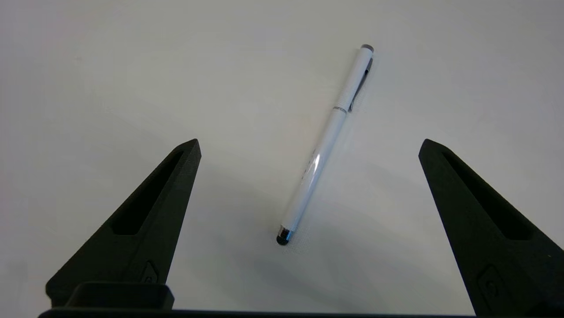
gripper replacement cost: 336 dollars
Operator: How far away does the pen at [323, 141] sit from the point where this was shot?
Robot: Depth: 19.9 cm.
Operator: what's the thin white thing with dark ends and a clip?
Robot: a pen
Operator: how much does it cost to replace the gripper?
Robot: replacing the gripper costs 336 dollars.
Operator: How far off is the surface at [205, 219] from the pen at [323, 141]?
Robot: 9.8 cm or so.
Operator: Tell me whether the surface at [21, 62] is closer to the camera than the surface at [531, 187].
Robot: no
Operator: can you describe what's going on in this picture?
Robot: a slim white pen with a clip lies at a slant on a plain pale surface. two dark gripper fingers reach in from the left and right edges, with the pen in the open space between them. nothing else is lying around.
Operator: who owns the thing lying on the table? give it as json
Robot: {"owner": null, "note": "can't tell from the photo"}
